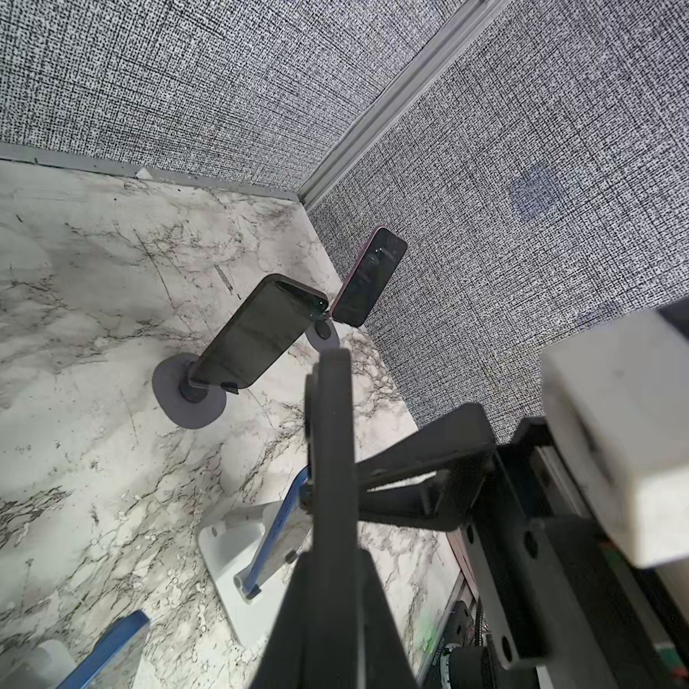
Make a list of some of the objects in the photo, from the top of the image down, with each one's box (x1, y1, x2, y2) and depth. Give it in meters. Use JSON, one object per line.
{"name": "black smartphone", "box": [331, 226, 408, 327], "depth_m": 0.564}
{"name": "black smartphone", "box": [188, 274, 329, 393], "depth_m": 0.337}
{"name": "gray phone stand", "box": [152, 353, 227, 429], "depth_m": 0.421}

